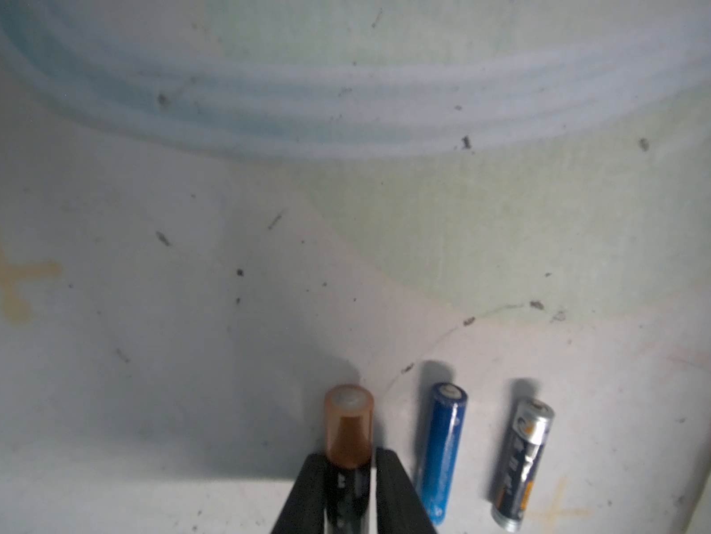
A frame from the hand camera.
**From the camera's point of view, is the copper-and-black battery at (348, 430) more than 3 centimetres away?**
yes

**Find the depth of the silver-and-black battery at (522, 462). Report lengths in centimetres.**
~9.2 centimetres

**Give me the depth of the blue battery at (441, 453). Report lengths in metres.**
~0.086 metres

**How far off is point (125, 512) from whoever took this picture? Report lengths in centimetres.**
~8.9 centimetres

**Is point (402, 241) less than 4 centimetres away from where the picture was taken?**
no

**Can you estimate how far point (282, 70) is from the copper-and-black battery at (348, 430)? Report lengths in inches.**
~3.3 inches

